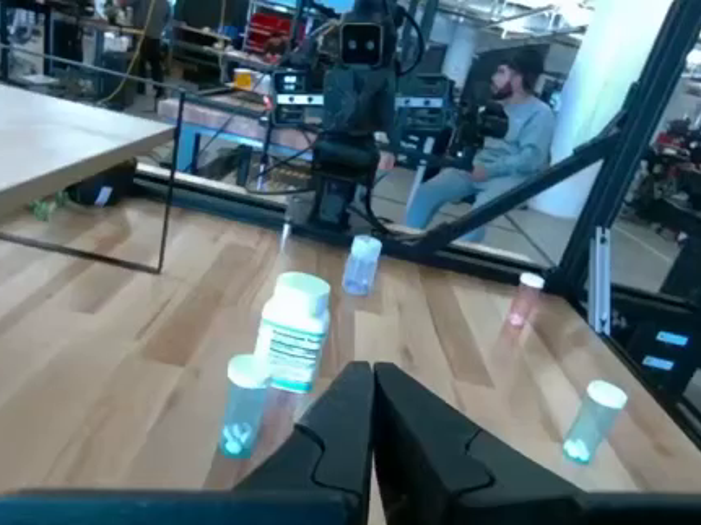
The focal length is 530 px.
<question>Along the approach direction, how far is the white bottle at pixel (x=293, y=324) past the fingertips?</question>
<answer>25.0 centimetres.</answer>
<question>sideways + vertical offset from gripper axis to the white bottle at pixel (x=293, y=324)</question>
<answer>Left 3.8 centimetres, down 9.1 centimetres.</answer>
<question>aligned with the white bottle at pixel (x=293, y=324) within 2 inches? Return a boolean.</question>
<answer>False</answer>
